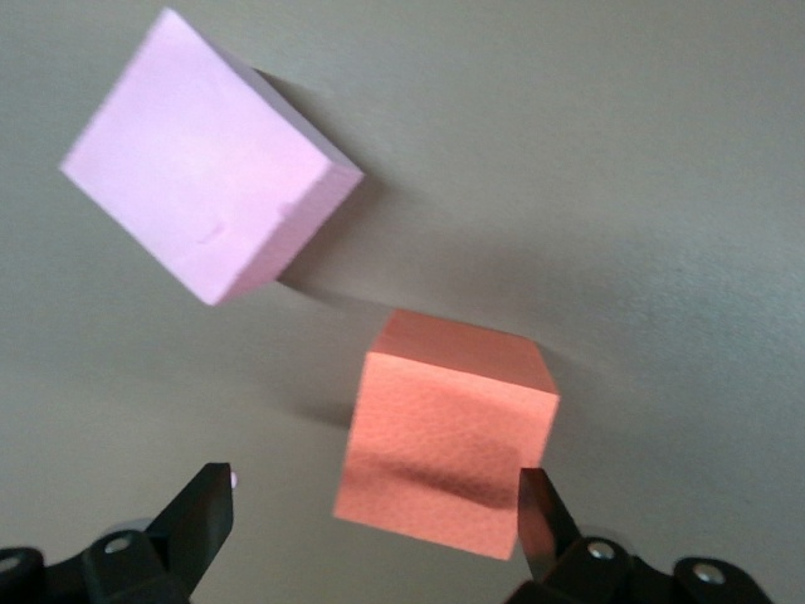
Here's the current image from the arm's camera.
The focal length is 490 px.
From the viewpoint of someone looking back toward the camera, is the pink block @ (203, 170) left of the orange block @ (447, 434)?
No.
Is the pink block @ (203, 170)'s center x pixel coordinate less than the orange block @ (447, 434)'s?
Yes.
